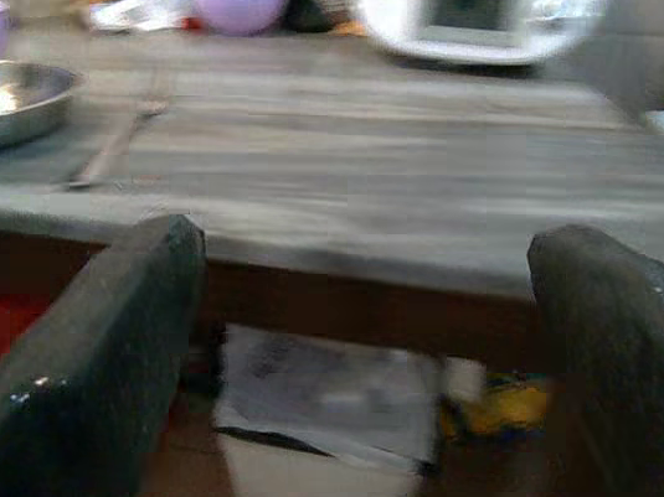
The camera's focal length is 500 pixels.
closer to viewer point (183, 182) vs point (583, 305)	point (583, 305)
closer to viewer point (304, 482) vs point (15, 177)	point (15, 177)
closer to viewer point (235, 193) vs point (241, 435)	point (235, 193)
3D distance between point (235, 193) and point (183, 182) (mm)	38
point (516, 222) depth (mm)	309
